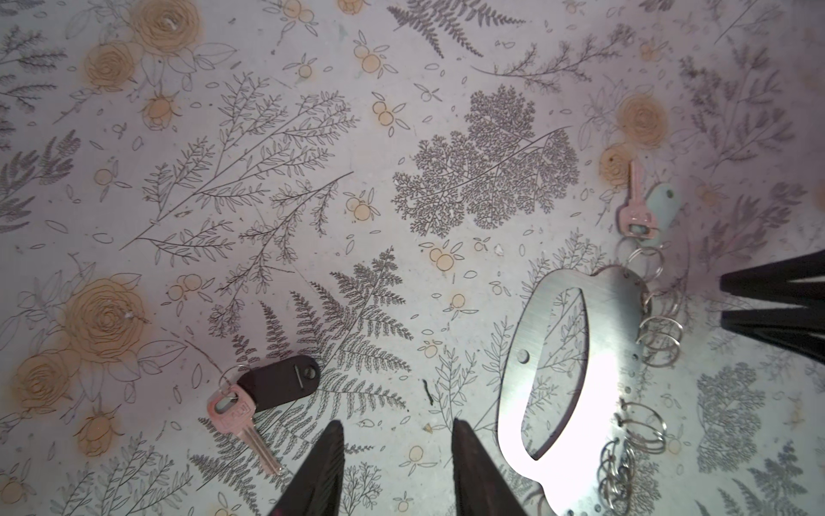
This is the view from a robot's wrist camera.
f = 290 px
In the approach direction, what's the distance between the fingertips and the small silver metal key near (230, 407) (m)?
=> 0.052
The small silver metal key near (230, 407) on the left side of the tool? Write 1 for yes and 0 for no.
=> 1
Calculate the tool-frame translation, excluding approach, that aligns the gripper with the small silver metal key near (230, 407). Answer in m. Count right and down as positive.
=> (-0.093, 0.048)
